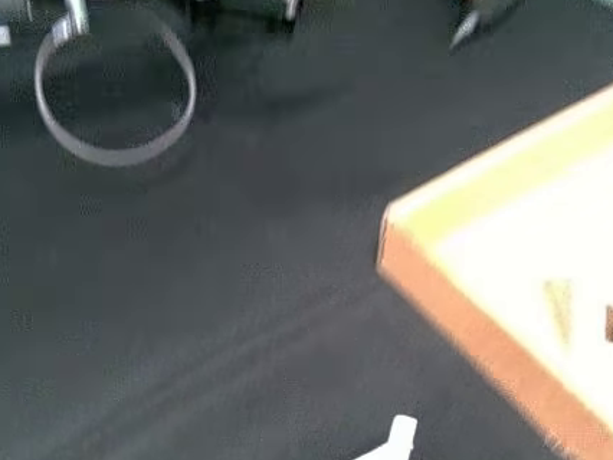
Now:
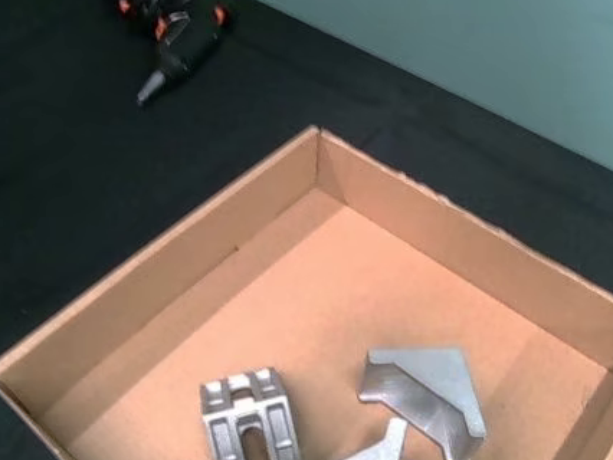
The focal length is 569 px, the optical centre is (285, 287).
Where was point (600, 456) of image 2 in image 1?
out of view
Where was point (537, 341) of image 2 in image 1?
out of view
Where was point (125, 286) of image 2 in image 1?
[487, 171]
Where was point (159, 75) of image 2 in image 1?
[471, 22]
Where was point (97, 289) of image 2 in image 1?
[468, 167]
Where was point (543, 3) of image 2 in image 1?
out of view
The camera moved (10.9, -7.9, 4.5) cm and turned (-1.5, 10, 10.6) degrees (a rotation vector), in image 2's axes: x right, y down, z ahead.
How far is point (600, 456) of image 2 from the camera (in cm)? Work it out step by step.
Match in image 1: out of view, so can't triangulate
Estimated depth ≈ 20.8 cm
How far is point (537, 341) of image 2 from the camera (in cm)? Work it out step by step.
Match in image 1: out of view, so can't triangulate
Estimated depth ≈ 27.5 cm
